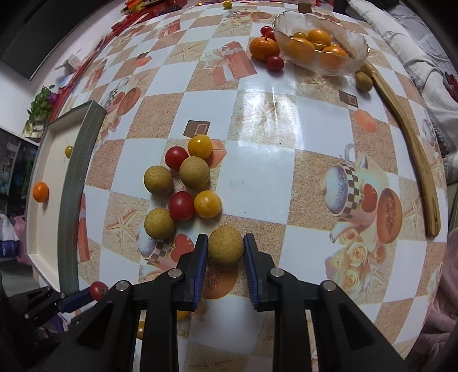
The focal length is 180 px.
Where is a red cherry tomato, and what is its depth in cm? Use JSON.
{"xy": [175, 155], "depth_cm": 14.5}
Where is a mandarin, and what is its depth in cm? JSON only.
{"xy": [263, 48], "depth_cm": 14.8}
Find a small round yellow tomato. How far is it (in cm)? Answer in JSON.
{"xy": [199, 145], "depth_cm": 14.2}
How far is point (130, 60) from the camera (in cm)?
23.5
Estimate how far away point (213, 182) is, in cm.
15.2
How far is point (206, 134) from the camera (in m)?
0.162
